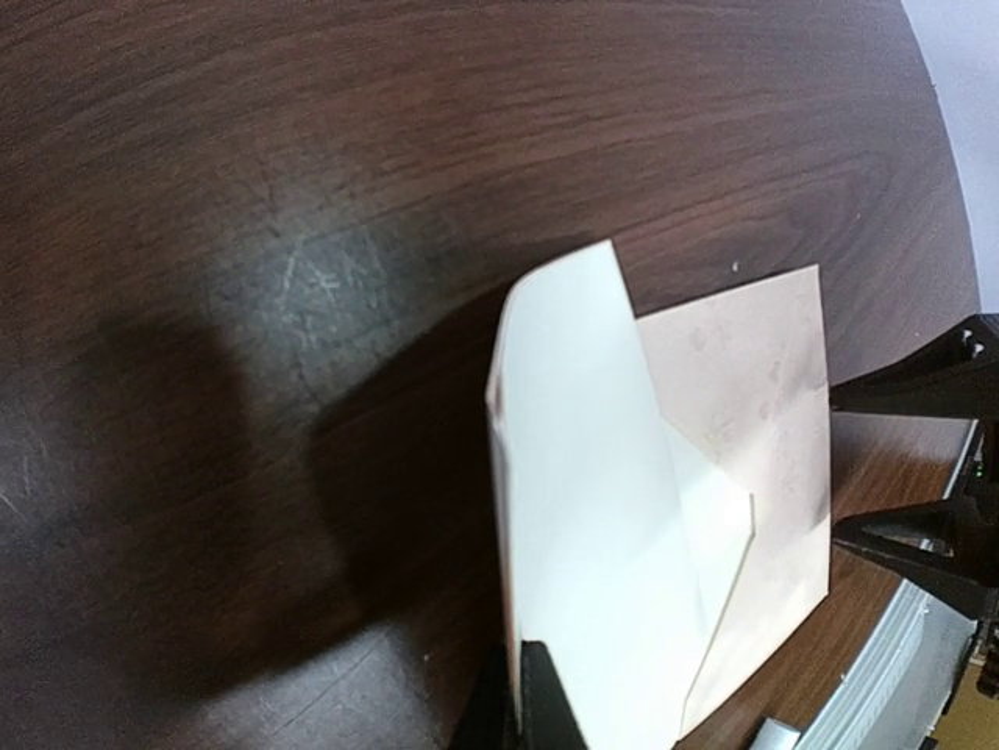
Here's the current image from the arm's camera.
Can you see if the envelope at (661, 441) is left of the fingertips?
a. Yes b. No
Answer: b
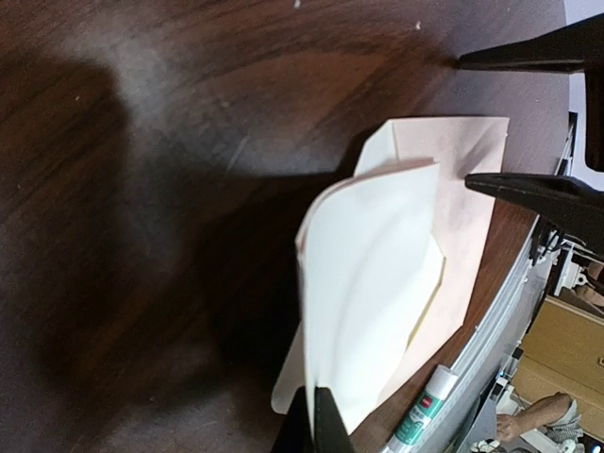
Can you see if the paper at (370, 257) is left of the fingertips?
a. Yes b. No
Answer: b
